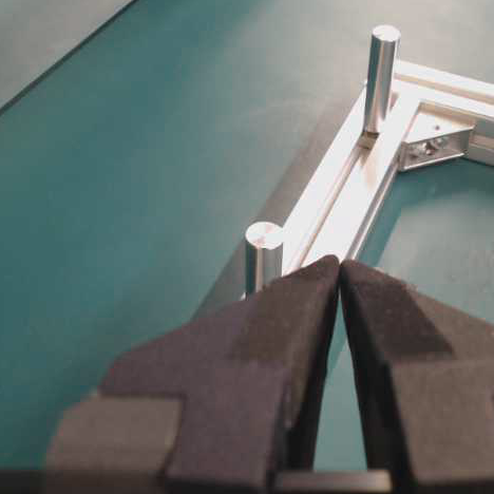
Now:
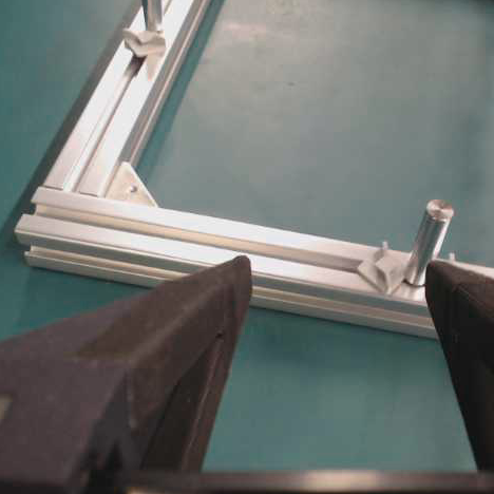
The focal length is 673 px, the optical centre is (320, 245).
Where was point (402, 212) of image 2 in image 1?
out of view
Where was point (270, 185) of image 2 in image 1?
out of view
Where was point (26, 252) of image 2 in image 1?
out of view
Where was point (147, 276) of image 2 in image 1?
out of view
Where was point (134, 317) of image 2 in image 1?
on the gripper
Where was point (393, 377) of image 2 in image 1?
out of view
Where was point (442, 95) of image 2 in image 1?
out of view
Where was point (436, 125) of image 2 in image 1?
out of view
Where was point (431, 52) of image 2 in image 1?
out of view
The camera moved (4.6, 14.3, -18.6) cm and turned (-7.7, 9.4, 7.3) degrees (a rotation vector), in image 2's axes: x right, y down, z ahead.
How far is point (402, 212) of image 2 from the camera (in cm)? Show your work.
Match in image 1: out of view, so can't triangulate
Depth ≈ 40.6 cm
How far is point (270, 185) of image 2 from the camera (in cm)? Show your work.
Match in image 1: out of view, so can't triangulate
Depth ≈ 40.8 cm
